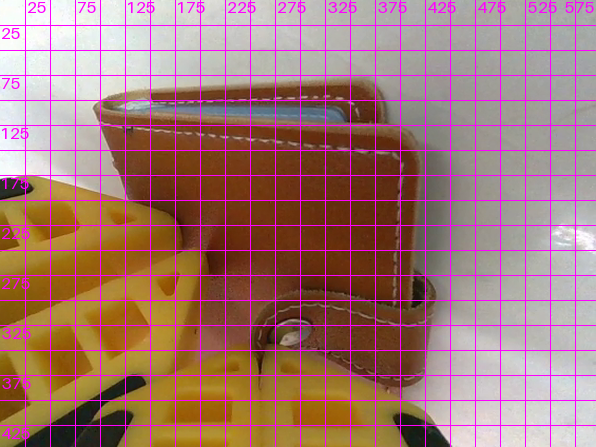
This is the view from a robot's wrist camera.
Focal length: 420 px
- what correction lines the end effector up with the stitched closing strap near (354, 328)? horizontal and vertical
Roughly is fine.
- Right by 2 centimetres; up by 1 centimetre.
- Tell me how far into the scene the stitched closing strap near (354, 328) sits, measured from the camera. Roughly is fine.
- 8 centimetres.
